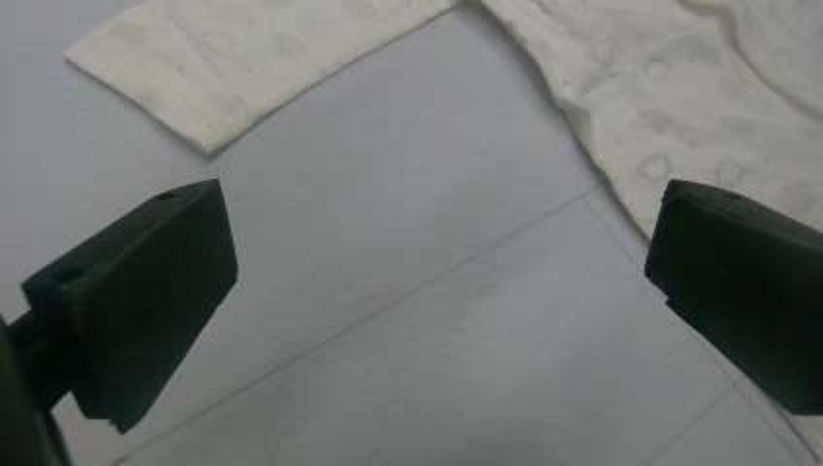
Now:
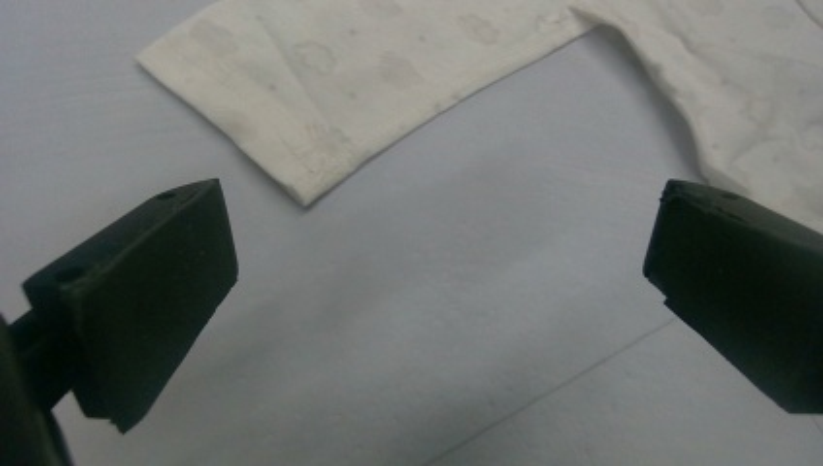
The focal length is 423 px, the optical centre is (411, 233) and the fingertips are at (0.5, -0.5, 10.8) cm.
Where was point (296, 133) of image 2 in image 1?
[200, 100]
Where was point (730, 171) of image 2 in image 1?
[580, 102]
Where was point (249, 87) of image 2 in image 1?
[160, 69]
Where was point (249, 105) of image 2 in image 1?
[160, 82]
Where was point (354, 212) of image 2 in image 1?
[250, 157]
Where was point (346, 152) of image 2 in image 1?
[242, 111]
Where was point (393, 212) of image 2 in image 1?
[284, 155]
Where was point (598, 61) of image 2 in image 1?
[467, 27]
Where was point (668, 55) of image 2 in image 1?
[526, 16]
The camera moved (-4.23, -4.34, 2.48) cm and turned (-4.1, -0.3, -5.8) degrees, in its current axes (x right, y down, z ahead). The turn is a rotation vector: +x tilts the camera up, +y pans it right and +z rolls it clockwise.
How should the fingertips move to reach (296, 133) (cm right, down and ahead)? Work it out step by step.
In image 1: (200, 100)
Lens distortion: small
Corrected for the turn = (200, 100) rotated by (4.1, 0.3, 5.8) degrees = (213, 45)
Disparity in y = 45 - 133 = -88 px
Pixels from centre = 45 - 233 = -188 px
Depth = (focal length * move down - pixels from centre * move ahead) / disparity = (423 * (-4.34) - (-188) * 2.48) / (-88) = (-1835.82 - (-466.24)) / (-88) = -1369.58 / (-88) = 15.6 cm
Right of the camera = (x - centre x) * depth / focal length = (296 - 411) * 15.6 / 423 = -4.2 cm
Down from the camera = (y - centre y) * depth / focal length = (133 - 233) * 15.6 / 423 = -3.7 cm
Offset = (right, down, depth) - fingertips = (-4.2, -3.7, 15.6) - (0.5, -0.5, 10.8) = (-4.7, -3.2, 4.8) cm
Between the fingers? no
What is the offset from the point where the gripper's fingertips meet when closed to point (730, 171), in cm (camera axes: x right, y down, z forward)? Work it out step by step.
In image 1: (580, 102)
Lens distortion: small
Corrected for the turn = (580, 102) rotated by (4.1, 0.3, 5.8) degrees = (601, 86)
Disparity in x = 601 - 730 = -129 px
Pixels from centre = 601 - 411 = 190 px
Depth = (focal length * move right - pixels from centre * move ahead) / disparity = (423 * (-4.23) - 190 * 2.48) / (-129) = (-1789.29 - 471.2) / (-129) = -2260.49 / (-129) = 17.5 cm
Right of the camera ~ 13.4 cm
Down from the camera ~ -2.6 cm
Offset = (right, down, depth) - fingertips = (13.4, -2.6, 17.5) - (0.5, -0.5, 10.8) = (12.9, -2.1, 6.7) cm
Between the fingers? no
